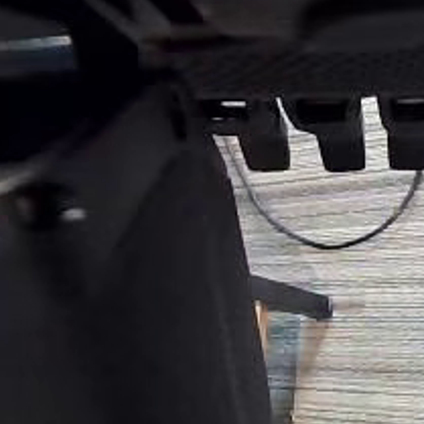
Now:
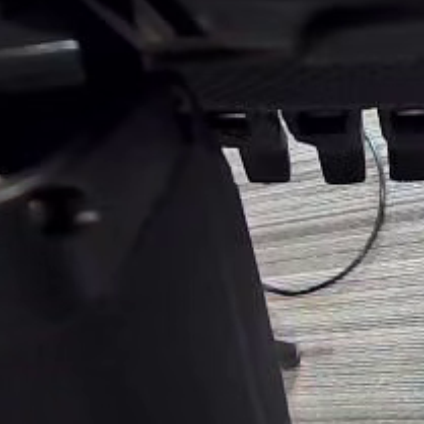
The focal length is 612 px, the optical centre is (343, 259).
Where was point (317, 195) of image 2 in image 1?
hidden
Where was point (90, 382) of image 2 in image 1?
on the gripper
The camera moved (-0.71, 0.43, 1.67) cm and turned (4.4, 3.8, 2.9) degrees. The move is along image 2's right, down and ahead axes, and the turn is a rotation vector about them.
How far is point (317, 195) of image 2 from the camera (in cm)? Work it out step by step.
Same point in image 1: hidden, so can't triangulate
Depth by eye ~ 71.1 cm
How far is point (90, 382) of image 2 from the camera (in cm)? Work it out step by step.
Same point in image 1: it moves with the camera, so can't triangulate
Depth by eye ~ 4.7 cm
